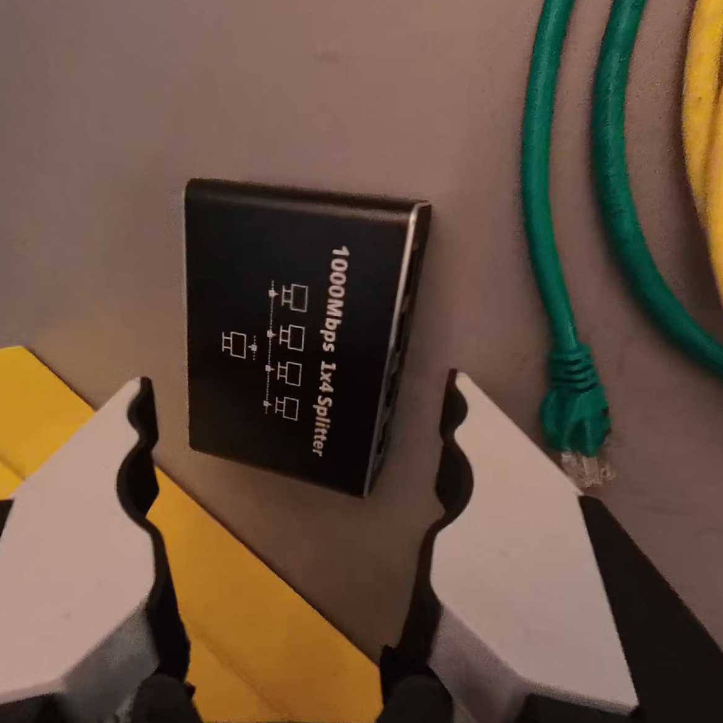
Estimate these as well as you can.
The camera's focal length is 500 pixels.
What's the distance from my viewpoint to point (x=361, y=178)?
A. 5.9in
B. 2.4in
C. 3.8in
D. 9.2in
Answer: A. 5.9in
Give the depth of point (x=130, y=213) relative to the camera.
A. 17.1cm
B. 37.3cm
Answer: A. 17.1cm
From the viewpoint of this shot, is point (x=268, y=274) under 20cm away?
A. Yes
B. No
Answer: A. Yes
